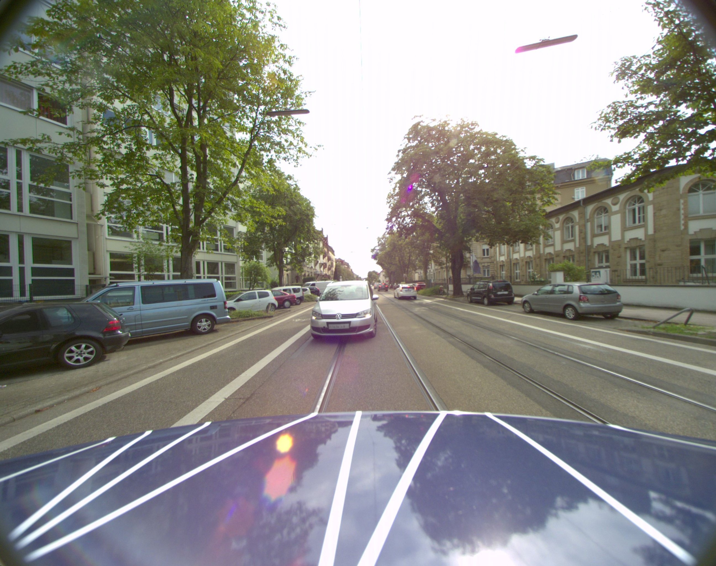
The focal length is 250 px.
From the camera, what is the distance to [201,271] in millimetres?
23201

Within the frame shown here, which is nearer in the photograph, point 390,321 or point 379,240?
point 390,321

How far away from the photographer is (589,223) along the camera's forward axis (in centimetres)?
2087

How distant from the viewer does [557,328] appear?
8731mm

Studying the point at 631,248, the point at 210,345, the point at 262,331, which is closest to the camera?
the point at 210,345

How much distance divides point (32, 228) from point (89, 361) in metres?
11.1

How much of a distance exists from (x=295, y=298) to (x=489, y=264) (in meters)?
37.8

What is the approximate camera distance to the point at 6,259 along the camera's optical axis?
1191 cm

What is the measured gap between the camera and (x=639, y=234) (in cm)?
1720

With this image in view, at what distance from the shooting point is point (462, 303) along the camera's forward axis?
1944 cm

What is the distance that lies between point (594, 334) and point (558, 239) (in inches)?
843

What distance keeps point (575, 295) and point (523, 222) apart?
36.6 ft

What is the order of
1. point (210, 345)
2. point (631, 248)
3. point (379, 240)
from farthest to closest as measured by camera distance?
point (379, 240), point (631, 248), point (210, 345)

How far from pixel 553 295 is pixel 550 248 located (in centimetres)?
1919

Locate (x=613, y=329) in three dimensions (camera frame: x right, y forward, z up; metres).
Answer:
(8.37, 8.27, -1.44)

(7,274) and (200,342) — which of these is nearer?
(200,342)

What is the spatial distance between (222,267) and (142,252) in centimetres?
984

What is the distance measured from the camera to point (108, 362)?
623 cm

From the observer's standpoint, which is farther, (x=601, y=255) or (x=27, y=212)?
(x=601, y=255)

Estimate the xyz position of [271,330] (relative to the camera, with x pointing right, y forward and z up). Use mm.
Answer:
(-3466, 9916, -1763)

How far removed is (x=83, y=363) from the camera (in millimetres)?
5301

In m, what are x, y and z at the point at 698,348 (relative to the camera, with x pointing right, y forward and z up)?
(7.93, 5.88, -1.47)

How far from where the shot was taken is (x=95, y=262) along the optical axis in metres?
16.3
